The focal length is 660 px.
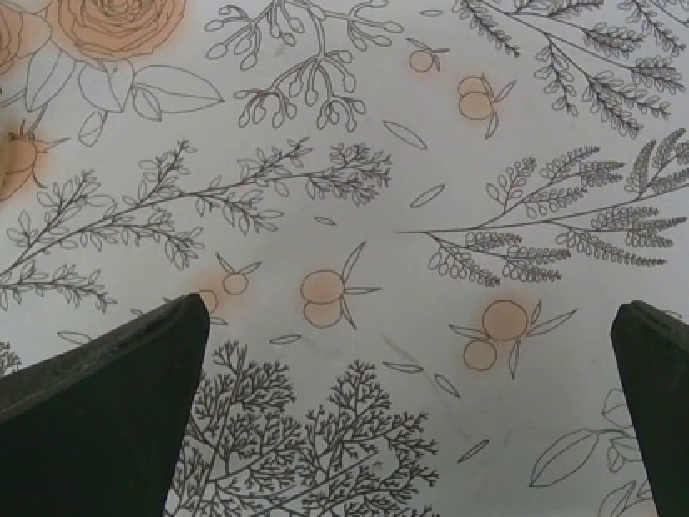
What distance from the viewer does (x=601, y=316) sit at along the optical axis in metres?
0.17

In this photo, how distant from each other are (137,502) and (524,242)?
0.355ft

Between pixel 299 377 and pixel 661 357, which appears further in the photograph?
pixel 299 377

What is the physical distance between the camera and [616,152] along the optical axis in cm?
17.4

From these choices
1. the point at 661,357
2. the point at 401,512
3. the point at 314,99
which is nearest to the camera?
the point at 661,357

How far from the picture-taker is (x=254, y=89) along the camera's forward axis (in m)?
0.18

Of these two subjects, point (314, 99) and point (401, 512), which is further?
point (314, 99)

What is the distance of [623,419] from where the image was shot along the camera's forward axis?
0.16 meters

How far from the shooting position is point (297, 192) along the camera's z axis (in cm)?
17.8

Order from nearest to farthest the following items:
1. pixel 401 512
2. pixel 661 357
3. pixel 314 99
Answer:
pixel 661 357 → pixel 401 512 → pixel 314 99

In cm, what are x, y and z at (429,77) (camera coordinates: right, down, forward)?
(2.4, -5.1, 18.3)

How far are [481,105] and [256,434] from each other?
10.6cm

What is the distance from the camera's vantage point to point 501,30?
0.605 feet

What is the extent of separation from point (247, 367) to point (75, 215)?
62 millimetres

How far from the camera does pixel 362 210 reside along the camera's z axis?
0.18 meters

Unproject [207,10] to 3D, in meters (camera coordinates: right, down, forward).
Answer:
(-0.039, -0.072, 0.192)

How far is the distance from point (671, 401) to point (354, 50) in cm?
12.5

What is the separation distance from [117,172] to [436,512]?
0.396 ft

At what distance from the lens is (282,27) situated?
7.44 inches

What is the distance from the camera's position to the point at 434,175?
176mm

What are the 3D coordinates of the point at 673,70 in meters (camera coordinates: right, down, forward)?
(0.095, -0.054, 0.178)

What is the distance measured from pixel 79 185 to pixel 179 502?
8.6 centimetres

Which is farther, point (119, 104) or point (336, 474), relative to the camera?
point (119, 104)
